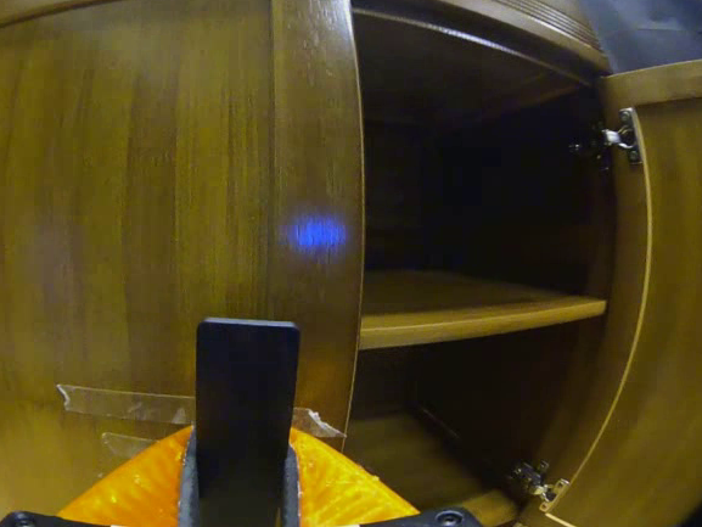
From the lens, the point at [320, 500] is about 0.085 meters away.
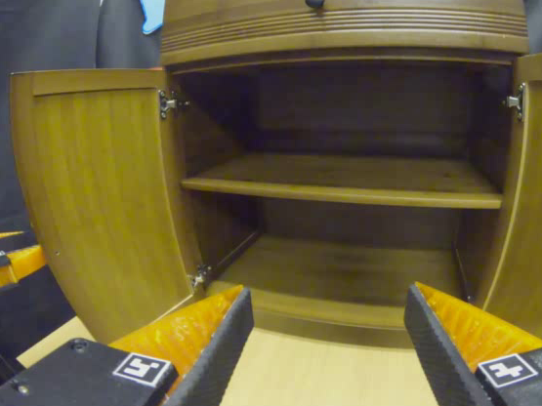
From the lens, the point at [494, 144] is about 0.402 meters away.
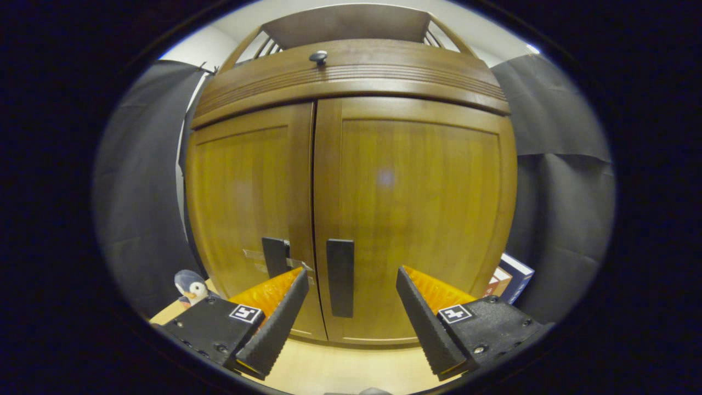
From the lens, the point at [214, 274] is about 0.263 meters away.
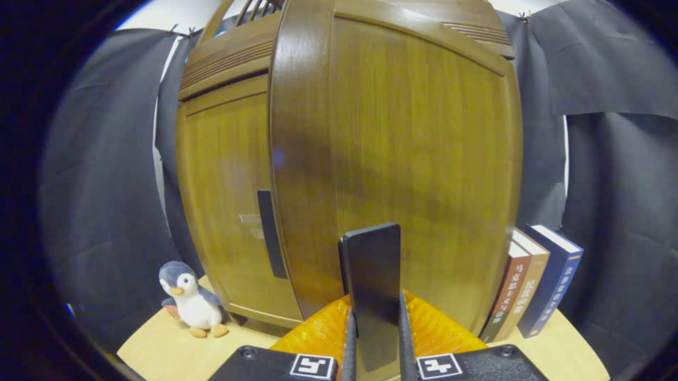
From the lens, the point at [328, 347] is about 0.077 meters away.
